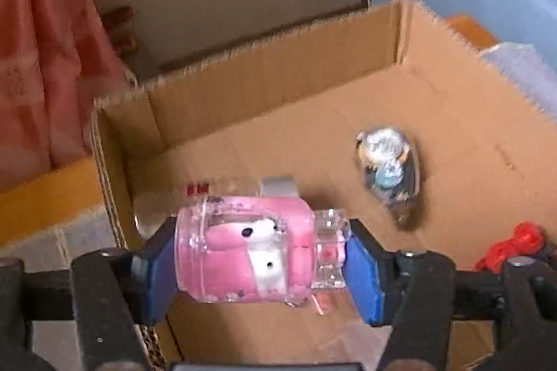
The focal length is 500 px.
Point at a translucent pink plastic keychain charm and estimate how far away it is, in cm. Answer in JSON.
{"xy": [238, 248], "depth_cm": 13.0}
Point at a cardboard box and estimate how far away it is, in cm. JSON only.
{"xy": [283, 105], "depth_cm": 38.0}
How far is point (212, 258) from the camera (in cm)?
13.0
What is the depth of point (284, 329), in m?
0.25
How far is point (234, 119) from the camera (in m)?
0.37
